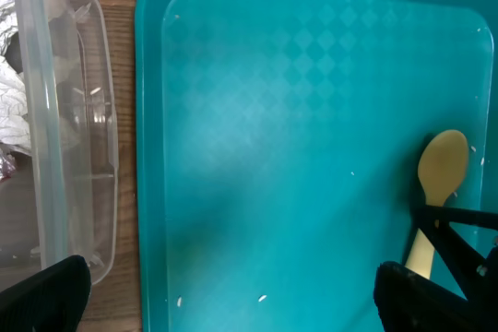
(1) What's the distance from the claw tips to the yellow spoon? A rough figure will do. Say it as you would aloud.
Solution: twenty-three centimetres
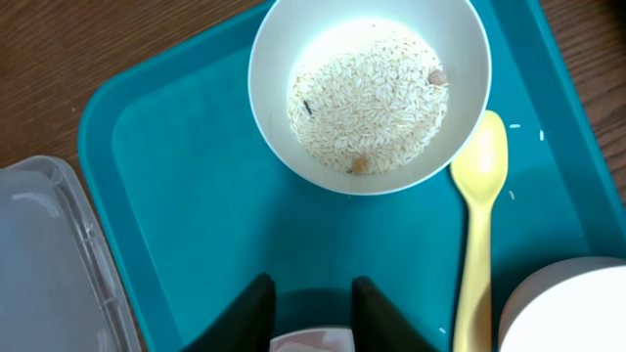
(2) What's the distance from the claw tips to the yellow spoon? A rough figure will do. Say it as you would aloud.
Solution: fourteen centimetres
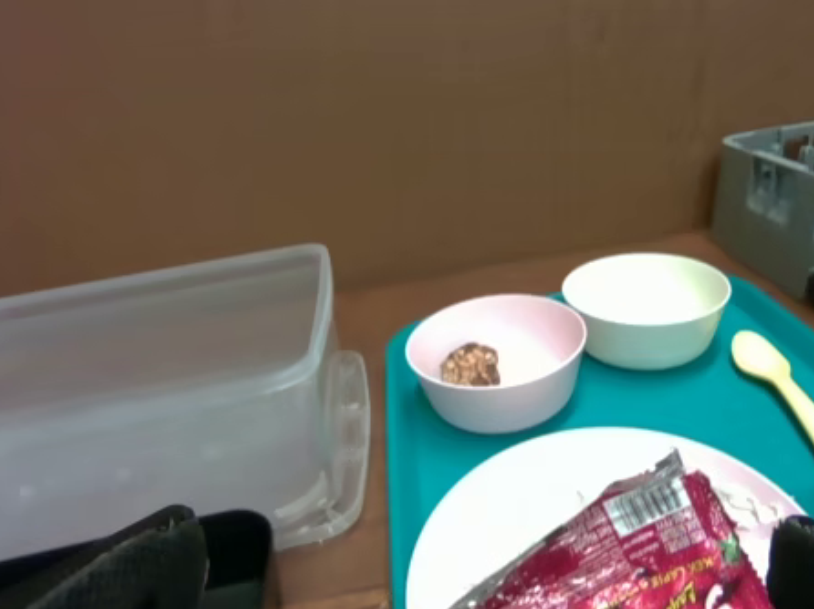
(3) What's the distance from the claw tips to the white bowl near (647, 298)? A rough figure will do. Say it as you would aloud.
Solution: forty-one centimetres
